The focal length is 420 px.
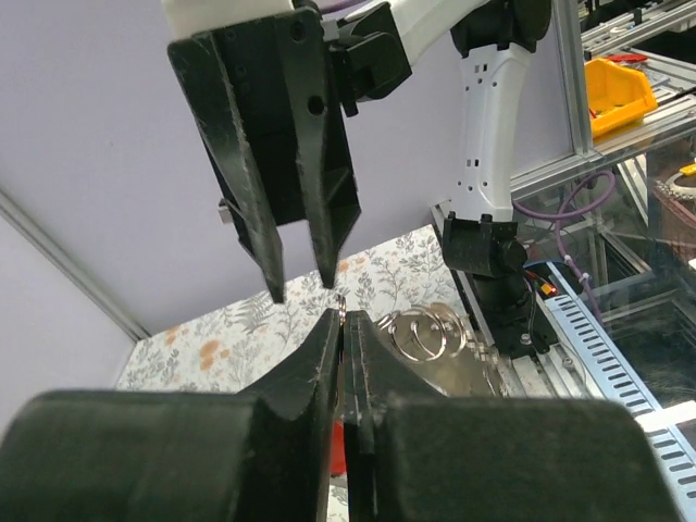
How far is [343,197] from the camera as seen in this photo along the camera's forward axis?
0.226 metres

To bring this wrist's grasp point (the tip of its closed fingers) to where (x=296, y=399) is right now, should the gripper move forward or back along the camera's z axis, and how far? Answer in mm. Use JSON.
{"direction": "back", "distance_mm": 79}

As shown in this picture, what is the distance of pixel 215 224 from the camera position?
0.853m

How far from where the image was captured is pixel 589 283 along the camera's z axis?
550 millimetres

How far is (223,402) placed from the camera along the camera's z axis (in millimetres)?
33

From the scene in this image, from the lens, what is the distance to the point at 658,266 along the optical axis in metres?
0.523

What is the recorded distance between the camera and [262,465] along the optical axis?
0.038 meters

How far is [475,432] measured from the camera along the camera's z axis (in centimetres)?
3.1

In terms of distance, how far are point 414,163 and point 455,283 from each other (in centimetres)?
27.1

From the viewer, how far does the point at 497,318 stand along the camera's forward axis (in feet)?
1.823

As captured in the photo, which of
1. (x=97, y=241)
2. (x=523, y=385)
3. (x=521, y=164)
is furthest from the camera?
(x=97, y=241)

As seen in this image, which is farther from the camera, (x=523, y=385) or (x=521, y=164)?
(x=521, y=164)

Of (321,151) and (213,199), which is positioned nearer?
(321,151)

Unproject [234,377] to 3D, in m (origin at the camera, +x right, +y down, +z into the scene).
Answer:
(-0.197, 0.188, 0.714)

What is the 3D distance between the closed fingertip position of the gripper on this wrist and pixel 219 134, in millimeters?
101

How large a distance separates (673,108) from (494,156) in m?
0.548

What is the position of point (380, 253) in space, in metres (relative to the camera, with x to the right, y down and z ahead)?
(0.056, -0.025, 0.811)

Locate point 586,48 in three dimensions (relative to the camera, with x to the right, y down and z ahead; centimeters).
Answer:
(62.6, -57.9, 110.8)

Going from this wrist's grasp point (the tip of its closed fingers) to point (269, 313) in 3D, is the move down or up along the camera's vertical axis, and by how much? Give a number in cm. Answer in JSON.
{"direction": "down", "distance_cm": 7.2}

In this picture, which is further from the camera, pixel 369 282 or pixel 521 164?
pixel 521 164

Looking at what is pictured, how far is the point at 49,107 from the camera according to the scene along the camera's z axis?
0.711 meters

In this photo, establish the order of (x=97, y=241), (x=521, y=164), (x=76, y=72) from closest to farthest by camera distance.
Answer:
1. (x=76, y=72)
2. (x=521, y=164)
3. (x=97, y=241)

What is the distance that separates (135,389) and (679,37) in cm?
150.2

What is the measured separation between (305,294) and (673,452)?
590mm

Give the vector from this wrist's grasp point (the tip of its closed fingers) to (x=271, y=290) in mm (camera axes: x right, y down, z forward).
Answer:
(-28, -9, 21)

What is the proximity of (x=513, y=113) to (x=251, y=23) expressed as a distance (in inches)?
14.34

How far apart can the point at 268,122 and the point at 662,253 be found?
1.811 ft
